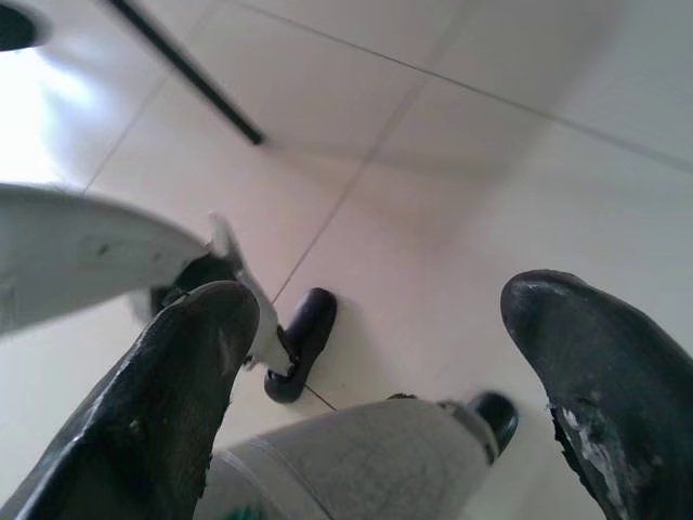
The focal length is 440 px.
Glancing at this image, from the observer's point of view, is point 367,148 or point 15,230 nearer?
point 15,230

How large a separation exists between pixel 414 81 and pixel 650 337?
83.5cm

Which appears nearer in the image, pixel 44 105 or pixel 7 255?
pixel 7 255

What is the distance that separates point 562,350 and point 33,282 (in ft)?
0.934

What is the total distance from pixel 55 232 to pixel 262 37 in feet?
2.711

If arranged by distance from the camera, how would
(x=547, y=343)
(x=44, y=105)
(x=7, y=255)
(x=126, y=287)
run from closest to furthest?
(x=547, y=343) < (x=7, y=255) < (x=126, y=287) < (x=44, y=105)

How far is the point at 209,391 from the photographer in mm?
79

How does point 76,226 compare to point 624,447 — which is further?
point 76,226

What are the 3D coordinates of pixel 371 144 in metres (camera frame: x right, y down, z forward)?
(0.046, -0.200, 0.807)

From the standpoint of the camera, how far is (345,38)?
88.4cm

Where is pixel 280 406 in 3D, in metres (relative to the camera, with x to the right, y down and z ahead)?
(-0.105, 0.246, 0.697)

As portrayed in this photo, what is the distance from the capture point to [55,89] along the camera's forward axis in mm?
1051

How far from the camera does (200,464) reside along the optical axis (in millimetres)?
76

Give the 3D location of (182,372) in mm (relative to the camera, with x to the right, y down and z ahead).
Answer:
(-26, 19, 69)

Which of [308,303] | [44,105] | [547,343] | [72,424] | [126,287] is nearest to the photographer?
[72,424]

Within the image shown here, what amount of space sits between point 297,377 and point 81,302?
43.3 cm

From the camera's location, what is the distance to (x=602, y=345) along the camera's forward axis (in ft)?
0.230

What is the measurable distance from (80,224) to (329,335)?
479mm

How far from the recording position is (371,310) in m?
0.702

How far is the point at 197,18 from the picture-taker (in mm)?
1025

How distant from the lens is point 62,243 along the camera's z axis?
0.870 ft

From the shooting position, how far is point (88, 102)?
39.57 inches

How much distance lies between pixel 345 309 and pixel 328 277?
0.063 meters
